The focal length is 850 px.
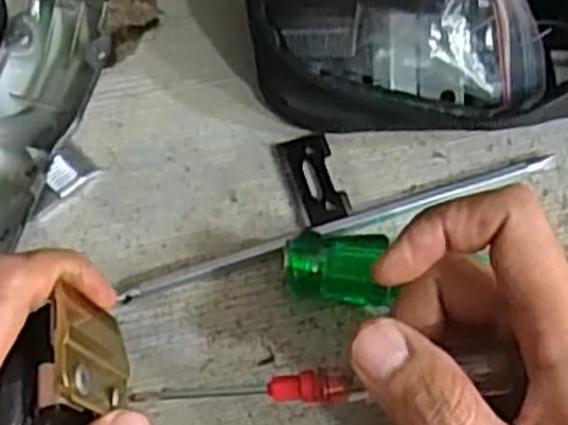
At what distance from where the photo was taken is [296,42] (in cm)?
36.1

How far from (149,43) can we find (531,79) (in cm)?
16.9

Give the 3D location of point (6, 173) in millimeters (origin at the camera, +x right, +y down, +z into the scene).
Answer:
(-110, -16, 344)

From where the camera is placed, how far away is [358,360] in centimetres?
24.7

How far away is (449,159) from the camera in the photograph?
359 mm

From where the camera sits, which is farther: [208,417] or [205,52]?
[205,52]

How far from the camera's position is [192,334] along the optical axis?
1.064 ft

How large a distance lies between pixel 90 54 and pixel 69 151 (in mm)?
42

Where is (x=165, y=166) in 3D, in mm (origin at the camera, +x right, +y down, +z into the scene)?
(-49, -19, 356)

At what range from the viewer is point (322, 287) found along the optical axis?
0.315 metres

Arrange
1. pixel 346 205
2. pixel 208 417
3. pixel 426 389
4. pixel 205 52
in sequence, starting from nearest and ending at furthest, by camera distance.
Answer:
pixel 426 389 → pixel 208 417 → pixel 346 205 → pixel 205 52

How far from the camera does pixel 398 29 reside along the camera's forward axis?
1.139 ft

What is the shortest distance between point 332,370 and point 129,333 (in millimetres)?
94

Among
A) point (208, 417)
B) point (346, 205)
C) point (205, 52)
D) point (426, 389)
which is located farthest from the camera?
point (205, 52)

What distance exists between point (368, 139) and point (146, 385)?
137mm

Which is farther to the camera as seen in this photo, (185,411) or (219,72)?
(219,72)

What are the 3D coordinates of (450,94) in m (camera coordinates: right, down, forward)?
(0.070, -0.049, 0.349)

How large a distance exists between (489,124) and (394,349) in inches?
5.02

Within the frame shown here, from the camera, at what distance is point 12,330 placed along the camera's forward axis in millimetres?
251

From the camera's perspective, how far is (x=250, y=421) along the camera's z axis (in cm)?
31.0

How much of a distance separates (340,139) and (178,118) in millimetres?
71

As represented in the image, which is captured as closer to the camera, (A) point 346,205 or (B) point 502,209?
(B) point 502,209

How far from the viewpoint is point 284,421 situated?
1.017 ft
